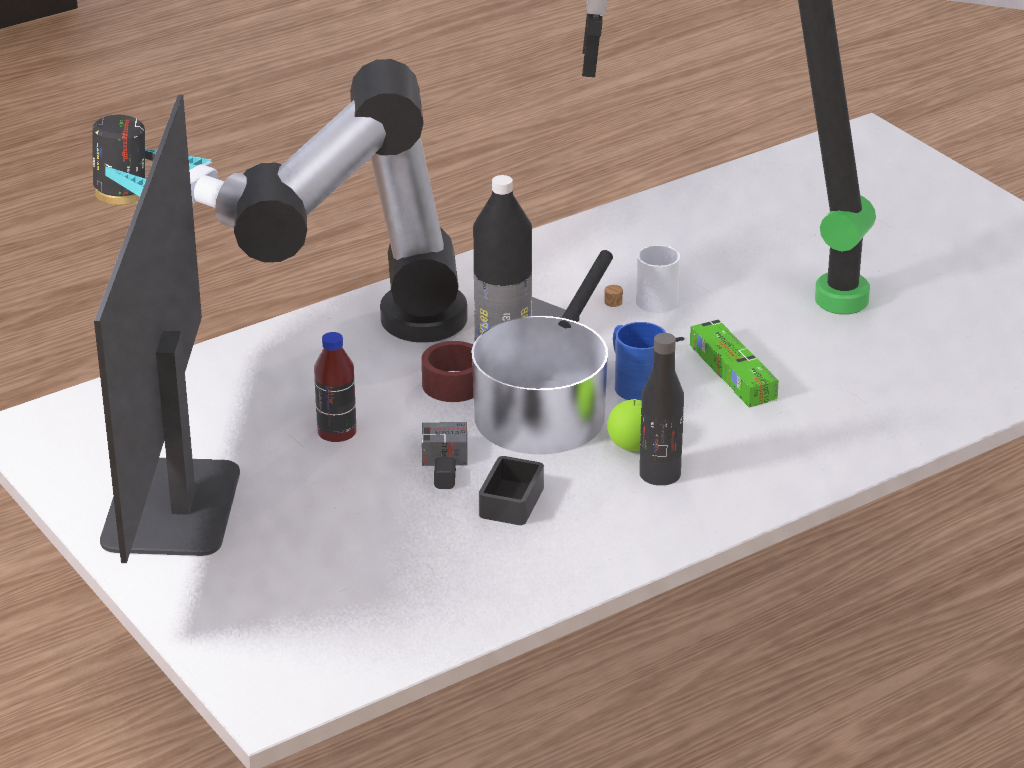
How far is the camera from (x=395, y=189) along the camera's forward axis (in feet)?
12.553

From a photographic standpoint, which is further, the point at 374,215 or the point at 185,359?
the point at 374,215

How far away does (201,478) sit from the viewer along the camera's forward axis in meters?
3.632

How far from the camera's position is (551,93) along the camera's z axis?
650.3cm

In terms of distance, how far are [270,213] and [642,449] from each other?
2.068ft

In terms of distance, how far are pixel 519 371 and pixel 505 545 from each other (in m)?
0.406

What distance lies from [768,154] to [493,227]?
2.857ft

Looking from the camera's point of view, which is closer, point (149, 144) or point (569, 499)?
point (569, 499)

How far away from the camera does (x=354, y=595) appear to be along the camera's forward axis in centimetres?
342.3

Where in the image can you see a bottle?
(335, 391)

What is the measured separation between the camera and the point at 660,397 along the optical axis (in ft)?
11.655

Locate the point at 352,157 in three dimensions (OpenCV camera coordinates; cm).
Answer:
(-23.4, -33.2, 372.0)

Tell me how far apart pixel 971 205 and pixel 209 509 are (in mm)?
1491

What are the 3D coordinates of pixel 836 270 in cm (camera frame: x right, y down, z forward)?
(51.1, -17.9, 399.2)

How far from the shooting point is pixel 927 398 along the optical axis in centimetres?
381.5

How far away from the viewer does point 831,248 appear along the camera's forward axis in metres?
3.984

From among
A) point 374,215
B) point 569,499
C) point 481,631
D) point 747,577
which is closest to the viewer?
point 481,631

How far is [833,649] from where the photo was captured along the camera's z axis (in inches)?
182.85

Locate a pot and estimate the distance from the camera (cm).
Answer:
(542, 366), 384.1 cm
